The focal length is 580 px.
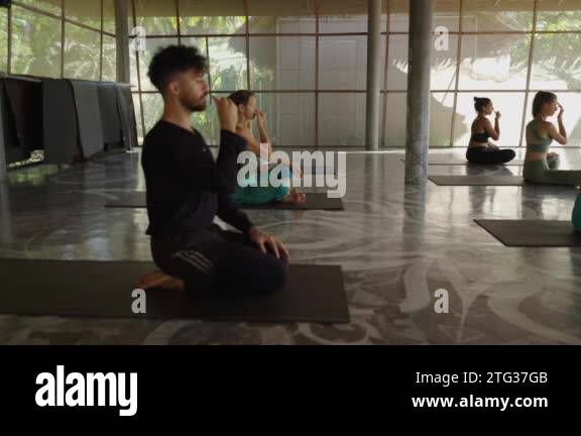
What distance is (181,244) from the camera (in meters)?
3.41

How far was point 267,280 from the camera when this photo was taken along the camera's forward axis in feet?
11.8

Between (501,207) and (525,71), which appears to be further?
(525,71)

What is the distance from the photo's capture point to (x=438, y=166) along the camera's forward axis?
443 inches

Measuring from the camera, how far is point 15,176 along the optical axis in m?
9.23

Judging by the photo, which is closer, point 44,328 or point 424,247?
point 44,328

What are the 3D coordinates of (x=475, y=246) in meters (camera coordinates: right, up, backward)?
(1.60, -0.25, -5.02)

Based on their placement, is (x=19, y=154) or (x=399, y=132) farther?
(x=399, y=132)

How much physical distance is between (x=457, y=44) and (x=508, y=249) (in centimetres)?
1225

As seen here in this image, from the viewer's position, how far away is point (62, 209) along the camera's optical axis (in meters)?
6.66

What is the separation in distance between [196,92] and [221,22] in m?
13.4

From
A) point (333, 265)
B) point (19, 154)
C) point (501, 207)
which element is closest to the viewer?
point (333, 265)

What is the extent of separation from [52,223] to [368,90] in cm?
1033

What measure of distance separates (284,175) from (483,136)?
594 cm

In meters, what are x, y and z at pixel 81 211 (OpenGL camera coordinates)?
(-2.36, 0.07, -6.54)

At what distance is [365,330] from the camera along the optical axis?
322cm

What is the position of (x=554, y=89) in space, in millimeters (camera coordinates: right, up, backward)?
(7209, 3514, -15831)

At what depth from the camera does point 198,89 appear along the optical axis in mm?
3278

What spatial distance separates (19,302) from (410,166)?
6599 millimetres

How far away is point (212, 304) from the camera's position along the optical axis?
138 inches

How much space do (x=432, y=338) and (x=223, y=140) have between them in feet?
5.21

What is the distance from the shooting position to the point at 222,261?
3464 millimetres

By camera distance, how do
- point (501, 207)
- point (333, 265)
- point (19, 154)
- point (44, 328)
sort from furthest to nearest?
point (19, 154)
point (501, 207)
point (333, 265)
point (44, 328)
